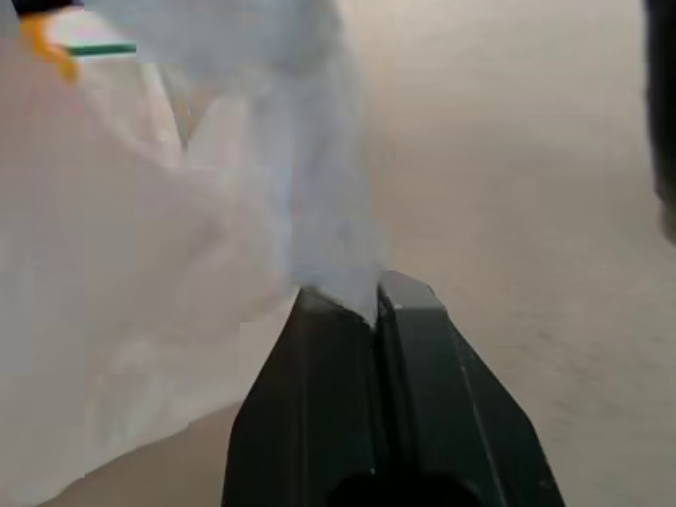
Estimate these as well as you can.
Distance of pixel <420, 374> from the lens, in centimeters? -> 6.8
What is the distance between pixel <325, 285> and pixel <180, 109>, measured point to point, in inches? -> 5.4
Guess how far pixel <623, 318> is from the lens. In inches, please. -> 5.9
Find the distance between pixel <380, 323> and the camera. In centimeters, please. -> 7.5
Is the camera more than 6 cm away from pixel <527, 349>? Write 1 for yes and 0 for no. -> 1
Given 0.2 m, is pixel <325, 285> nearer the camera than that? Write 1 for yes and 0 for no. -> 1
